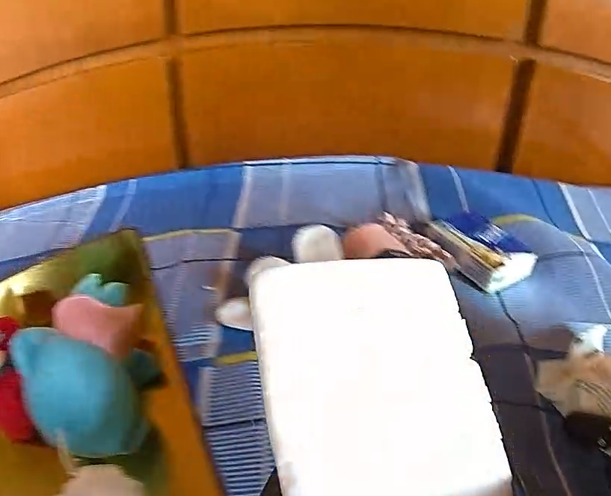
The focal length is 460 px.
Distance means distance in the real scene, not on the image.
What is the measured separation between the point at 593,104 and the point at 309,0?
1.116 feet

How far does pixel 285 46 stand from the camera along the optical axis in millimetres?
454

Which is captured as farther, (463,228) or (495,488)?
(463,228)

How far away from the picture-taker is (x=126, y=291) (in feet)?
1.067

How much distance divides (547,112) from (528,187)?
0.113m

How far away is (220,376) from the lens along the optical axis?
27.0 cm

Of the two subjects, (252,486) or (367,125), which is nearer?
(252,486)

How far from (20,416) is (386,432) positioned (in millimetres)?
242

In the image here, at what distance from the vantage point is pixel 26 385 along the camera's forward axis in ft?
0.644

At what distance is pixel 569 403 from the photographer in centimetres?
22.1

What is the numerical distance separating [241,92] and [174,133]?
3.58 inches

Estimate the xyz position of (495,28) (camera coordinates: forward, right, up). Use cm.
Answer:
(42.3, 18.3, 24.5)

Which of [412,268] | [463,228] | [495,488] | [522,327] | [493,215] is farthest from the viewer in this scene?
[493,215]

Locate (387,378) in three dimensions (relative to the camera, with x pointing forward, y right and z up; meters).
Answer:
(0.108, 0.020, -0.032)

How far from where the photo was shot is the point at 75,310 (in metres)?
0.269

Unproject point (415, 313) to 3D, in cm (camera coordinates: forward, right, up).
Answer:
(11.9, 2.9, -1.7)

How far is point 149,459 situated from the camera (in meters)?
0.225

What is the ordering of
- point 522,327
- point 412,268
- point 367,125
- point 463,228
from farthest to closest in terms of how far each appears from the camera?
1. point 367,125
2. point 463,228
3. point 522,327
4. point 412,268

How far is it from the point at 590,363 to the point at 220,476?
0.224 m

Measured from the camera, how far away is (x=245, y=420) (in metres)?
0.243

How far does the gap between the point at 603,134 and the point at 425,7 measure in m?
0.268

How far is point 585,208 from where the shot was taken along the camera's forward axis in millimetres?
427
